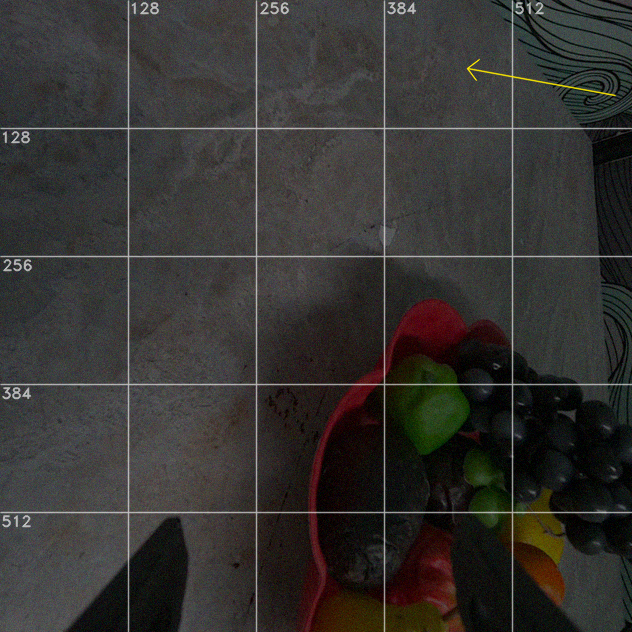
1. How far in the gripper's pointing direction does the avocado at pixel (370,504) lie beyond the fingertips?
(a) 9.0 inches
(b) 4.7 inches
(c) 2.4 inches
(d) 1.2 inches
c
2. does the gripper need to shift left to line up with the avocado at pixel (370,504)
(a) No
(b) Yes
a
